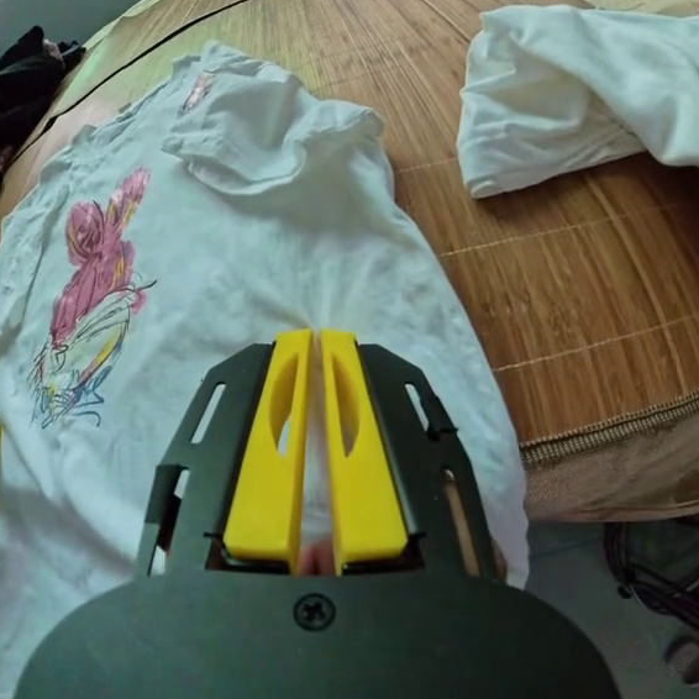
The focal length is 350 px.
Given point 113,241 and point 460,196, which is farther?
point 113,241

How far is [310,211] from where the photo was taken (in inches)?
8.01

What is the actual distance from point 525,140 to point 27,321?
49.0 centimetres

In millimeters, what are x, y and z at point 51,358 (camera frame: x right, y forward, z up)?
(-276, 247, -7)

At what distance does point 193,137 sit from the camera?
0.236 m

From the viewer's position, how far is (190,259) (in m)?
0.226

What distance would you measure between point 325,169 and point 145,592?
8.54 inches

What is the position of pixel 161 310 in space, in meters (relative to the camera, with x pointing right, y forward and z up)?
(-0.130, 0.218, 0.028)

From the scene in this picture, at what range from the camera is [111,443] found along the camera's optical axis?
0.634 feet

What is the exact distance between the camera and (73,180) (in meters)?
0.351

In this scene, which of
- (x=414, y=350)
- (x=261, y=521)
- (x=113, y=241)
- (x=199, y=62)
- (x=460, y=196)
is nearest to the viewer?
(x=261, y=521)

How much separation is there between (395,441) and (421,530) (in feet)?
0.075

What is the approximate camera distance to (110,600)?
0.040m

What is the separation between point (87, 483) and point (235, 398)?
19.9 centimetres

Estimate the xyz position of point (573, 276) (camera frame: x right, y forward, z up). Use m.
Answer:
(0.121, 0.163, 0.039)

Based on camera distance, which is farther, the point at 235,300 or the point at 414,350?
the point at 235,300

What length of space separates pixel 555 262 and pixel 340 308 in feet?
0.394

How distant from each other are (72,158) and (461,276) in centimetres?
57.6

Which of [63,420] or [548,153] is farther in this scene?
[63,420]

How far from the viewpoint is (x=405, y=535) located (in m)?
0.062

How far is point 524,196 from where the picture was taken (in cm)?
18.4

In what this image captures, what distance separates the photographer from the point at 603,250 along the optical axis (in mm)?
162

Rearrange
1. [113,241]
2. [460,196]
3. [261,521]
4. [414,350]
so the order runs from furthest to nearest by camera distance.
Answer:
[113,241] > [460,196] > [414,350] > [261,521]
